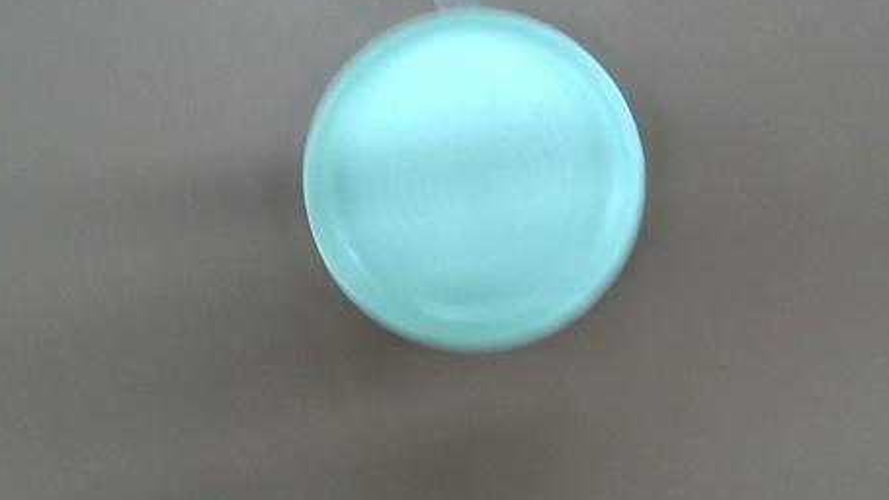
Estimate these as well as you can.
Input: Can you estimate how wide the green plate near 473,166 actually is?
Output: ~18.8 cm.
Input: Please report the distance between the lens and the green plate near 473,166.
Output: ~41.7 cm.
